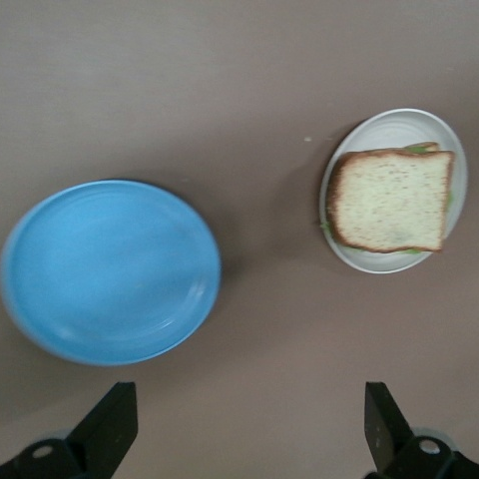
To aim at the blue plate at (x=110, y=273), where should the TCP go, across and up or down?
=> 0.162 metres to the left and 0.010 metres up
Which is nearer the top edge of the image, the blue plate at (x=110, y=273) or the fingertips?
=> the blue plate at (x=110, y=273)
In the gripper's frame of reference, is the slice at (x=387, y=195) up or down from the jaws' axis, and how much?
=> 0.093 metres up
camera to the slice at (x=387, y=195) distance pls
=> 0.425 metres
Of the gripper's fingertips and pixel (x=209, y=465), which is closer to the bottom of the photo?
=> pixel (x=209, y=465)
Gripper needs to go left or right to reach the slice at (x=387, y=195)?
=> right
